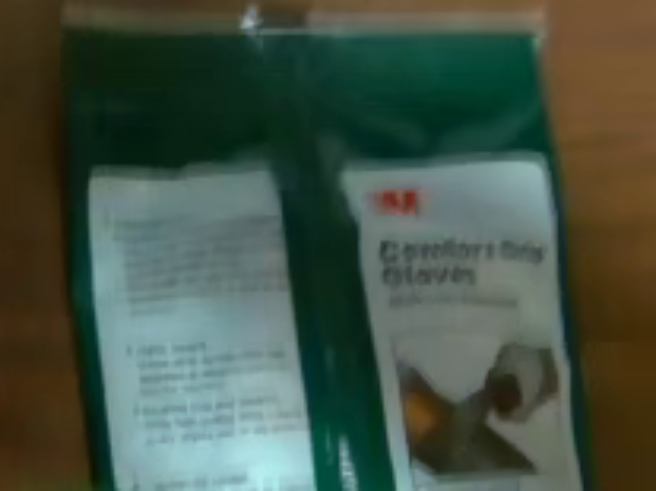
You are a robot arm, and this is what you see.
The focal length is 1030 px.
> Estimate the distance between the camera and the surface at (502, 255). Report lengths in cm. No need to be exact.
30 cm
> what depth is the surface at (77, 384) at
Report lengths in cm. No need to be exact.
25 cm
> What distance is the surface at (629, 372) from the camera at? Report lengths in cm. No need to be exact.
31 cm
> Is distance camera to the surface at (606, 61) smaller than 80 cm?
Yep
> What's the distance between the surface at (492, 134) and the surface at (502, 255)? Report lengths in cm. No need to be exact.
4 cm
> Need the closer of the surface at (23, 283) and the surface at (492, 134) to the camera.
The surface at (23, 283)
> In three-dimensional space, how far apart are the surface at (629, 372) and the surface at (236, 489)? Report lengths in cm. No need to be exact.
12 cm
